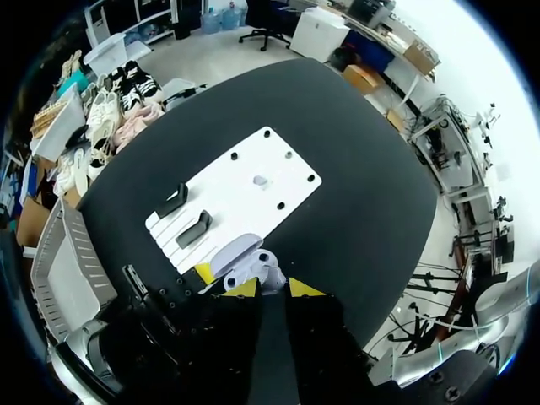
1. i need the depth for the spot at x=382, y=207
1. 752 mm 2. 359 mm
2
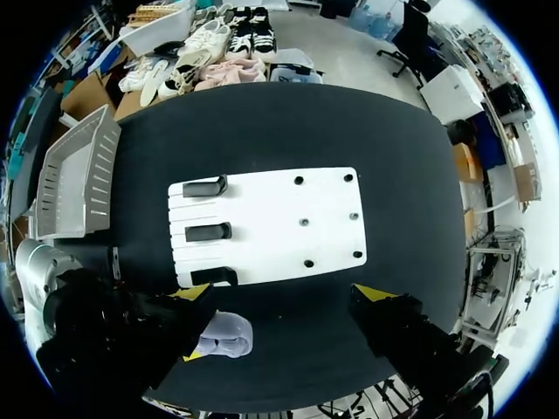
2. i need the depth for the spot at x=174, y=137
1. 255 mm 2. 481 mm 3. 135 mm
1
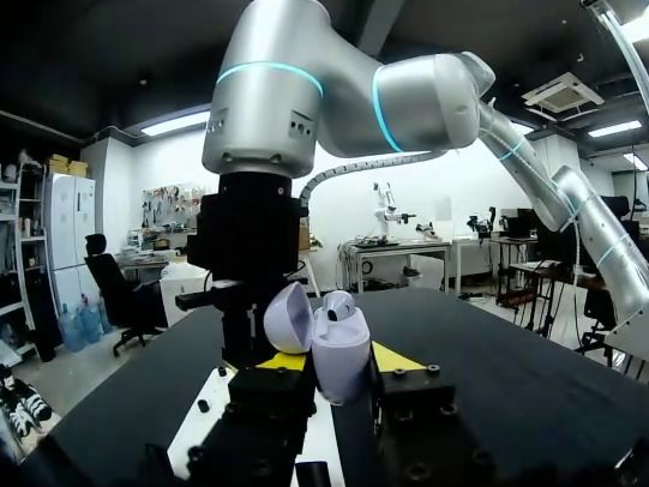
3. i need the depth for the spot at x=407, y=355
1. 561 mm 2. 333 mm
2
